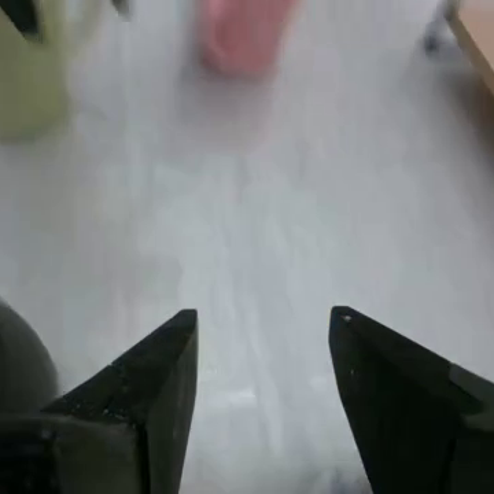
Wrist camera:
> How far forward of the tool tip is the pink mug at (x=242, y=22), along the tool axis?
The pink mug at (x=242, y=22): 268 millimetres.
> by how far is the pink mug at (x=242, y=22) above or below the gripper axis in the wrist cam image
Move 98 millimetres up.
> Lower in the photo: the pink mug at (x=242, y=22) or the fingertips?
In the photo, the fingertips appear lower than the pink mug at (x=242, y=22).
